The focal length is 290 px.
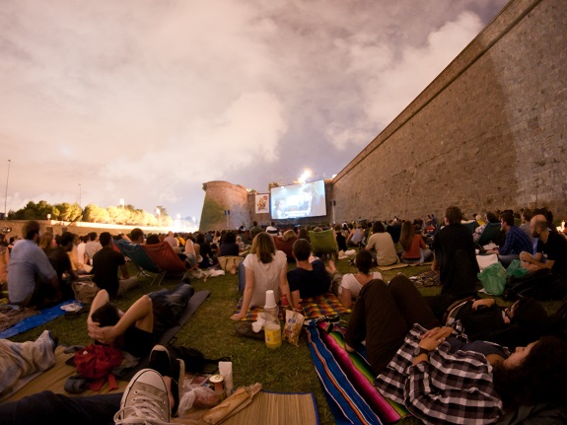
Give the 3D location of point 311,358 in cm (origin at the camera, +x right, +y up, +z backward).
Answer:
(26, -137, -273)

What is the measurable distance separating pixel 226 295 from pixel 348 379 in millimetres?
3208

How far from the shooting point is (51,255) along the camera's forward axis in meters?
5.20

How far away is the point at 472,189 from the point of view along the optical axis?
11.2 metres

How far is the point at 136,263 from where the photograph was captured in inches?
252

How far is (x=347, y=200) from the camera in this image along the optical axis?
93.5 feet

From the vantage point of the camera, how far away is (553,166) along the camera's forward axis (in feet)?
25.5

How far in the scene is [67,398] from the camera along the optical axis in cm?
141

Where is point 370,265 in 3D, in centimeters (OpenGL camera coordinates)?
(104, -64, -348)

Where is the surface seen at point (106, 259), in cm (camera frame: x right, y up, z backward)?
(-308, -82, -498)

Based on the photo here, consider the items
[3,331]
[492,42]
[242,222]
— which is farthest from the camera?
[242,222]

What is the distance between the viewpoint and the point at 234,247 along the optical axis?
7.72m

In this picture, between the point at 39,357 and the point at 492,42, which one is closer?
the point at 39,357

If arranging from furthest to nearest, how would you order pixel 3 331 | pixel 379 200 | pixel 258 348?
1. pixel 379 200
2. pixel 3 331
3. pixel 258 348

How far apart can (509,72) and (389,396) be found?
11.3 metres

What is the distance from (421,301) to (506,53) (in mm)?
10857

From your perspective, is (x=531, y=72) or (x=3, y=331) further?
(x=531, y=72)

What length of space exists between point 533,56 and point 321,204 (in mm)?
24712

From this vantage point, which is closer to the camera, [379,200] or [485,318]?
[485,318]

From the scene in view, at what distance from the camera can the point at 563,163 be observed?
24.6 ft

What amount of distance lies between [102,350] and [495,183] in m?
11.8

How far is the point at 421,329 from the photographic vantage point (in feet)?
7.03

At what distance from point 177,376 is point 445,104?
1450 cm
